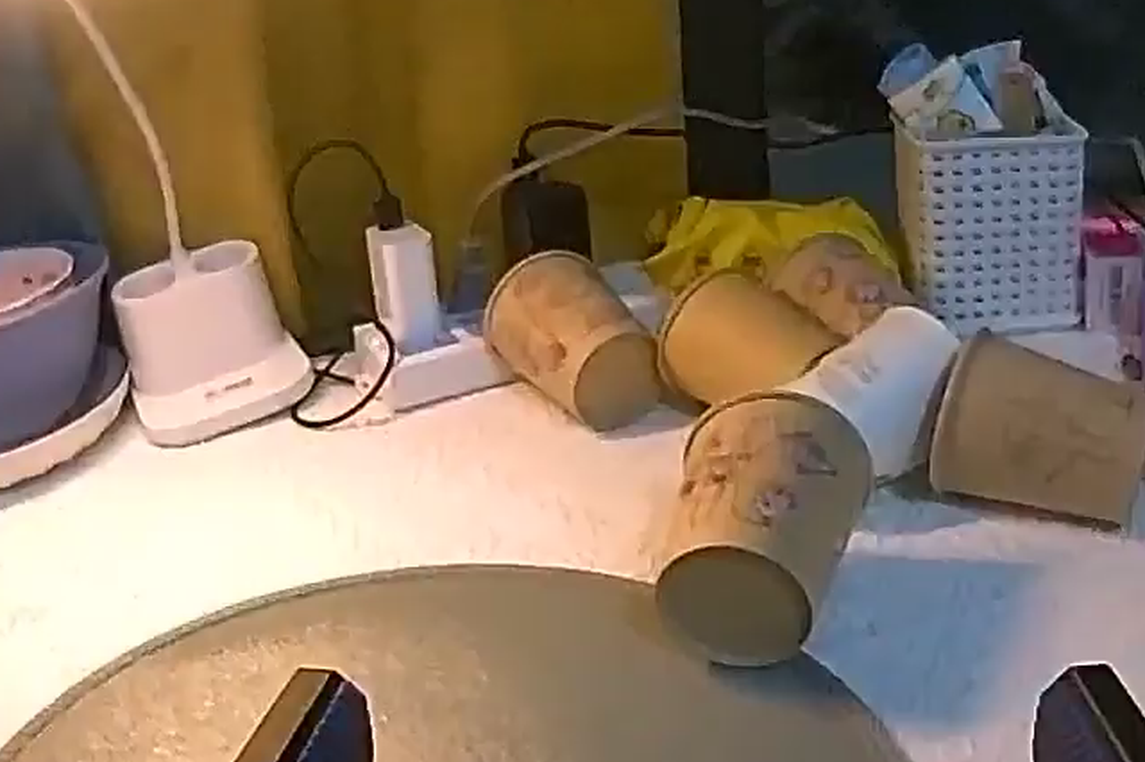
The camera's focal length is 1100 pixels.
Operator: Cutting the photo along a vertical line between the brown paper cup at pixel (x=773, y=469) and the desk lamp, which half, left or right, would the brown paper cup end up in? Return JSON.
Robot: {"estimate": "right"}
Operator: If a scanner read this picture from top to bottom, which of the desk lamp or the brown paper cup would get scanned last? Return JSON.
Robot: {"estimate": "the brown paper cup"}
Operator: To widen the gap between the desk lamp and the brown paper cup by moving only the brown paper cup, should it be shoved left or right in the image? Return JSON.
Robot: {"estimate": "right"}
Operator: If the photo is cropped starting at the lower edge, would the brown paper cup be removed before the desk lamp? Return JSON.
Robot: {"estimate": "yes"}
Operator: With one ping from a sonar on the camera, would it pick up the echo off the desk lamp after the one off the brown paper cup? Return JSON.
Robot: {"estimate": "yes"}
